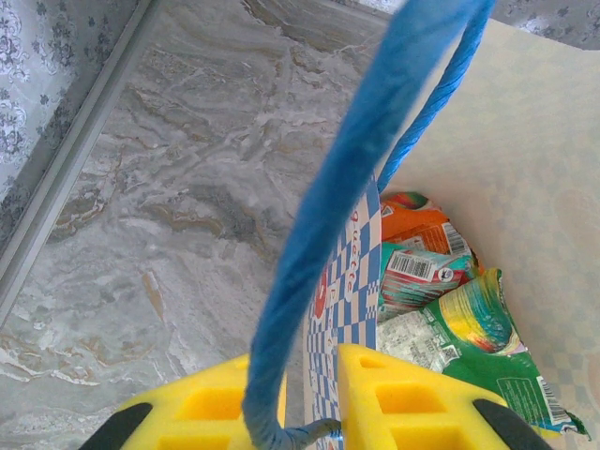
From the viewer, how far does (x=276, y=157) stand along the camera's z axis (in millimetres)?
429

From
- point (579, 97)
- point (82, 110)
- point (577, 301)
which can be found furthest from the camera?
point (82, 110)

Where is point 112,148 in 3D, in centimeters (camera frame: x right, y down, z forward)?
(-20.9, -8.3, 39.6)

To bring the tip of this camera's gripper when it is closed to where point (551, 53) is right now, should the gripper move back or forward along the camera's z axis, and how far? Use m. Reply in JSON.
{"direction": "forward", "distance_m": 0.109}

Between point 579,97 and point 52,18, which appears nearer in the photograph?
point 579,97

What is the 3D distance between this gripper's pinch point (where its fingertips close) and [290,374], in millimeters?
287

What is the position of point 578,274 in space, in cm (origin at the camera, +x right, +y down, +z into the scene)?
(20.2, 3.6, 26.8)

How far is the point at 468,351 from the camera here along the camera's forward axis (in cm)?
24.7

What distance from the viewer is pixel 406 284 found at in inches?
11.40

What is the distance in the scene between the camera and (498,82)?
8.98 inches

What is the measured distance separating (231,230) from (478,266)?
251 millimetres

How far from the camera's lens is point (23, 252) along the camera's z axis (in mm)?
354

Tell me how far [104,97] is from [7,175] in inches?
5.21

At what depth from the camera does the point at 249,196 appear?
40.8 cm

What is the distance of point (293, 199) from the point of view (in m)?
0.416

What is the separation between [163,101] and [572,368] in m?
0.472

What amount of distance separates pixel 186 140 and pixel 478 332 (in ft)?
1.135

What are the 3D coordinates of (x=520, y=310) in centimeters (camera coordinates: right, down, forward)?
(18.9, 7.4, 31.9)

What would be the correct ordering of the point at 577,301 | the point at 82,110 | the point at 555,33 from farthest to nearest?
the point at 555,33, the point at 82,110, the point at 577,301

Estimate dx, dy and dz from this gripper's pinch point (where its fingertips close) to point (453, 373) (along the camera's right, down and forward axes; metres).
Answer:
(0.102, 0.067, 0.160)

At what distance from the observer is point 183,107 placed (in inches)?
16.81

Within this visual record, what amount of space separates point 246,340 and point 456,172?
0.253 metres

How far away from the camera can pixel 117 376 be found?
331 mm

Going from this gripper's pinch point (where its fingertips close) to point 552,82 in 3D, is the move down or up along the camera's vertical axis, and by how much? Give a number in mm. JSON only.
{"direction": "up", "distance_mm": 123}

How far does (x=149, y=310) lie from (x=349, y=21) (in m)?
0.459

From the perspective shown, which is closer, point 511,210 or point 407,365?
point 407,365

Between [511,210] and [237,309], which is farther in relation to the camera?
[237,309]
